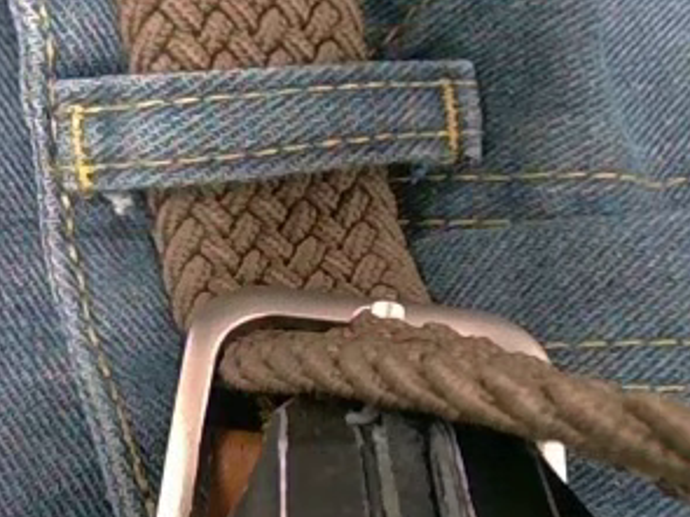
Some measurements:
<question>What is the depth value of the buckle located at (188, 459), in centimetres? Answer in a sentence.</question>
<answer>The buckle located at (188, 459) is at a depth of 8.6cm.</answer>
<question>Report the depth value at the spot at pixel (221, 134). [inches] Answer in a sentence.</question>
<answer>The spot at pixel (221, 134) sits 4.1in from the camera.</answer>
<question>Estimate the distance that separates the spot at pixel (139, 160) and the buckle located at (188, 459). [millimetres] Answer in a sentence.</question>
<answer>The distance from the spot at pixel (139, 160) to the buckle located at (188, 459) is 34mm.</answer>
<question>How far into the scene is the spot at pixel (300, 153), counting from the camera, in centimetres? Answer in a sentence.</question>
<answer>The spot at pixel (300, 153) lies at roughly 10.5cm from the camera.</answer>
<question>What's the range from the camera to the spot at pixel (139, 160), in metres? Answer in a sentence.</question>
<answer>The spot at pixel (139, 160) sits 0.101m from the camera.</answer>
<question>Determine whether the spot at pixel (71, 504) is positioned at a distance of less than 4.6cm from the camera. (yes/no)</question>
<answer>no</answer>
